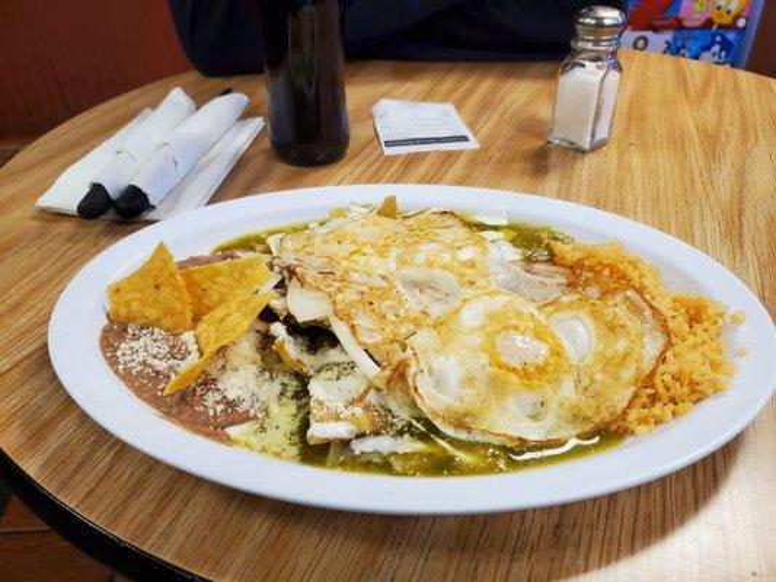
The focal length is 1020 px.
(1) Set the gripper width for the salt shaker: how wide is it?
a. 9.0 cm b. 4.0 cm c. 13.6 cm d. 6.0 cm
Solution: b
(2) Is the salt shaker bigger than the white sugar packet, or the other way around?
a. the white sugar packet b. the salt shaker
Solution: b
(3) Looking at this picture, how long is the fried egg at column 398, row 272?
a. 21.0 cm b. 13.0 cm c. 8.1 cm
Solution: b
